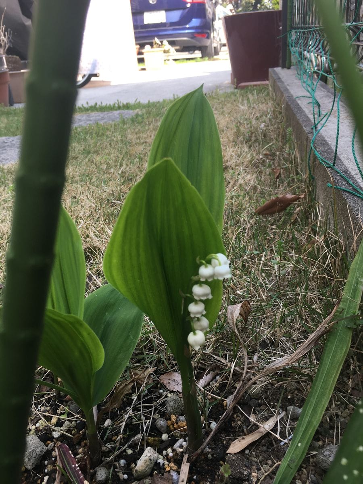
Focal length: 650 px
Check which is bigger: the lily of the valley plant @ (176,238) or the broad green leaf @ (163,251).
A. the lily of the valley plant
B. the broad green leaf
A.

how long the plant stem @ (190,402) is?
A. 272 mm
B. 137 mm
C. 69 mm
C.

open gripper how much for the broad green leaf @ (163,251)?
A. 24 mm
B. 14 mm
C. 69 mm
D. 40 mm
C.

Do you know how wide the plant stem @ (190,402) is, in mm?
8 mm

